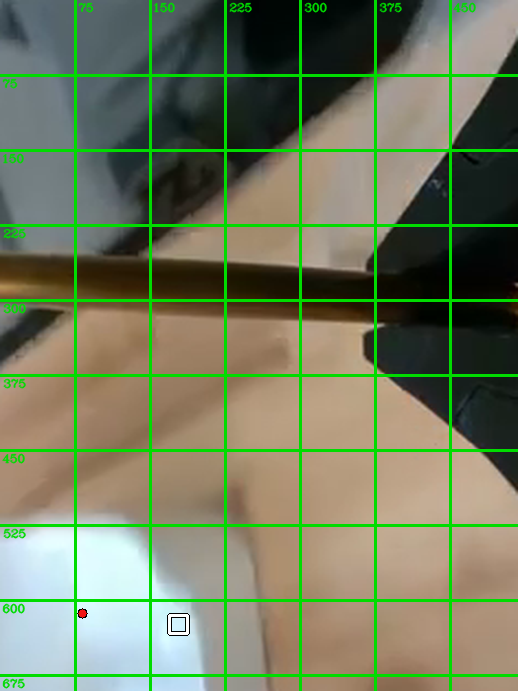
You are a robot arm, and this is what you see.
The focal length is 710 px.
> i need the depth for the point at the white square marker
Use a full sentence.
In this image, the depth of the point at the white square marker is roughly 37.4 centimeters.
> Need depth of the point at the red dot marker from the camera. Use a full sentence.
The distance from the camera to the point at the red dot marker is 40.1 centimeters.
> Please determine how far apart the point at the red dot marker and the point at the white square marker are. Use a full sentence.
As the crow flies, the point at the red dot marker to the point at the white square marker is 6.4 centimeters.
